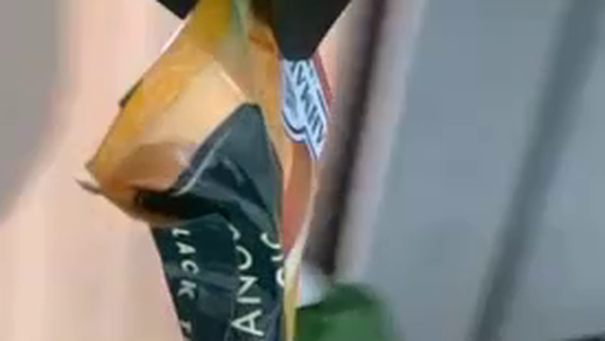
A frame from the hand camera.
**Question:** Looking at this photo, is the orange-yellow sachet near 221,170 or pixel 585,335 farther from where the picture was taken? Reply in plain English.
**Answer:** Between pixel 585,335 and the orange-yellow sachet near 221,170, the one that lies farther from the camera is pixel 585,335.

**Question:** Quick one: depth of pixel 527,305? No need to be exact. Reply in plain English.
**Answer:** The depth of pixel 527,305 is 2.0 m.

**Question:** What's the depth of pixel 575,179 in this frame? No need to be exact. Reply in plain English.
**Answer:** Along the camera's viewing axis, pixel 575,179 is 1.9 m out.

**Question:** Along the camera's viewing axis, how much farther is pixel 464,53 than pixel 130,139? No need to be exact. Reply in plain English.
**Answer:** Taking pixel 130,139 as the reference, pixel 464,53 is farther away by 1.5 m.

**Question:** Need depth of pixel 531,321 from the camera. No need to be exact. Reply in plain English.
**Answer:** In this image, the depth of pixel 531,321 is roughly 2.0 m.

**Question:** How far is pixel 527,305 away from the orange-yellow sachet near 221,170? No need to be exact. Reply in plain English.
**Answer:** Taking depth into account, pixel 527,305 and the orange-yellow sachet near 221,170 are 2.1 m apart.

